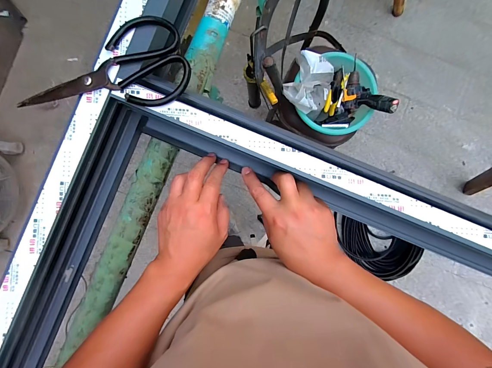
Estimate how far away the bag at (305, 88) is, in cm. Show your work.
Endpoints: (322, 57), (296, 109)
Physical size ≈ 22.2 cm
Size in pixels = √((322 − 296)² + (109 − 57)²) = 58 px
Focal length ≈ 250 px
Distance = focal length × physical size ÷ size in pixels = 250 × 22.2 ÷ 58 = 95.7 cm
